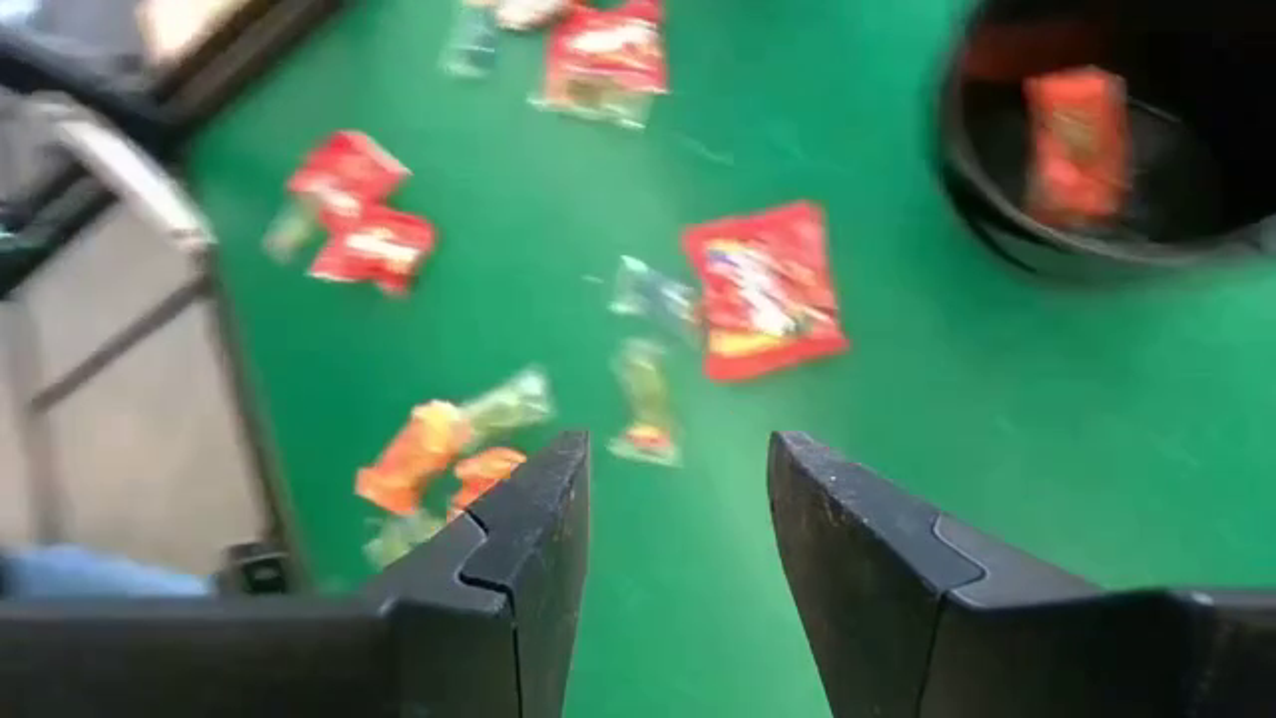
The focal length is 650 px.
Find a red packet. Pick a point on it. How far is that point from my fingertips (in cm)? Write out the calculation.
Where the fingertips would meet: pixel (695, 465), depth: about 10.9 cm
Red packet: pixel (772, 316), depth: about 36.3 cm
Forward = object depth - fingertip depth = 36.3 - 10.9 = 25.4 cm
Right of the fingertips: about 6.8 cm
Down from the fingertips: about -4.0 cm
Distance = sqrt(forward^2 + right^2 + down^2) = sqrt(25.4^2 + 6.8^2 + (-4.0)^2) = 26.6 cm
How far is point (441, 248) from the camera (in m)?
0.47
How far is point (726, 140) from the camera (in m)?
0.41
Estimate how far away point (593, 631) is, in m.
0.39
